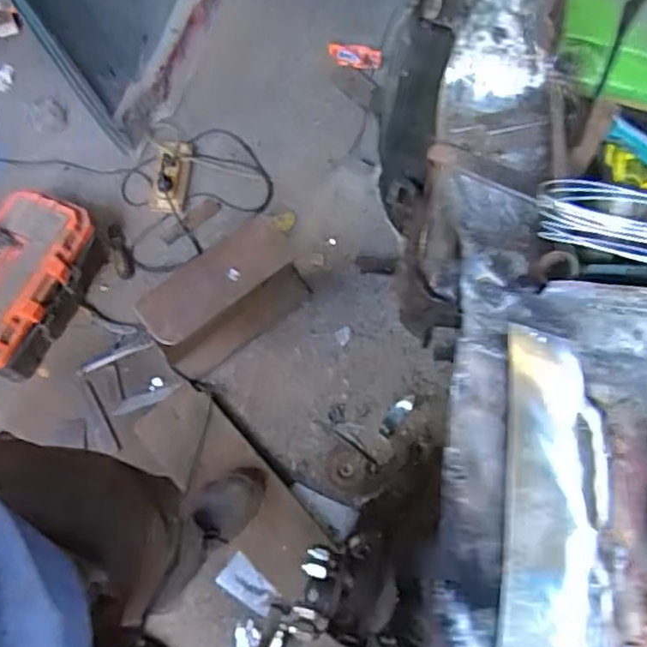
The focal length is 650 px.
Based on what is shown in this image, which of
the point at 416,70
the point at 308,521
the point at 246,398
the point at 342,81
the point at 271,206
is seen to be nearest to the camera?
the point at 416,70

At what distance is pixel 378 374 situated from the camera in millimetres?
1503

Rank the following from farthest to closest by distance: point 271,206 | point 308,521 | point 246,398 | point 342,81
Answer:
point 342,81 > point 271,206 > point 246,398 > point 308,521

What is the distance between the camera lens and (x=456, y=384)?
44.5cm

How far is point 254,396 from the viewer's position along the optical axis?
1466 mm

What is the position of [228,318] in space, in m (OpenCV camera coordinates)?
(-0.228, -0.013, 1.558)

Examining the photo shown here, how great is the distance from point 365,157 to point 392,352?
545mm

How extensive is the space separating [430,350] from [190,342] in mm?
559

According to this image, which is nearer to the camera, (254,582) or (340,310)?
(254,582)

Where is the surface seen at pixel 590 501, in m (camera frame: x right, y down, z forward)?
(0.164, 0.109, 0.407)

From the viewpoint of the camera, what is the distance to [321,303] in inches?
60.92

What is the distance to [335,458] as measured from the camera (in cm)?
142.6

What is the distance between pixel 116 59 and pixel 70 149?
270mm

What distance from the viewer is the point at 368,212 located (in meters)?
1.658

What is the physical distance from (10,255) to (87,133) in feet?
1.452

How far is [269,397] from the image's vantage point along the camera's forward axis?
146.9cm

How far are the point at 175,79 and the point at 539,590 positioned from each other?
1681mm

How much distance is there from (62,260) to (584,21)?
46.76 inches

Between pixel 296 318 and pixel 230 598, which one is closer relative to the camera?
pixel 230 598

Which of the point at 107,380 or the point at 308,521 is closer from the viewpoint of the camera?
the point at 308,521

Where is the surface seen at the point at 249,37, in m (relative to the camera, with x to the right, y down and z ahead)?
(-0.210, -0.814, 1.808)

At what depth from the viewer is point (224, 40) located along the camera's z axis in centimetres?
177.6

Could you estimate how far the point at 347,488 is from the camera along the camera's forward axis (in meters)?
1.400
